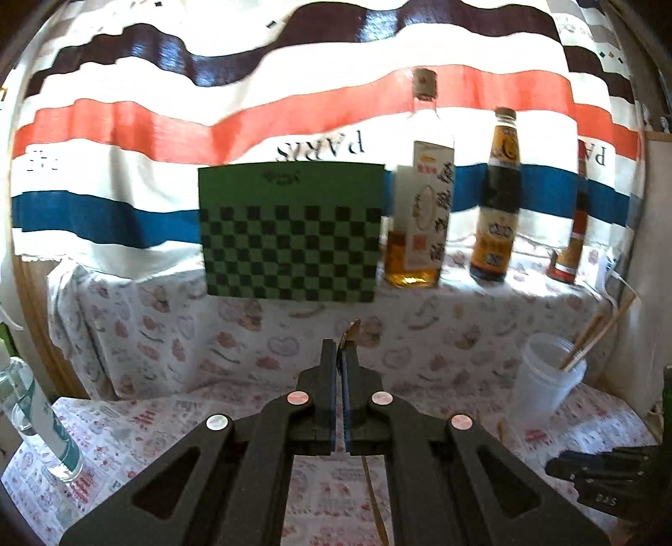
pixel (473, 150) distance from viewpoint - 27.0 centimeters.
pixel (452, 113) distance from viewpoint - 24.7 centimeters.
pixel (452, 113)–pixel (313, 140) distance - 18.6 centimeters.
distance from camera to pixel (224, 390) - 30.3 centimeters.
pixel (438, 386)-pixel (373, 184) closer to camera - Pixel (373, 184).
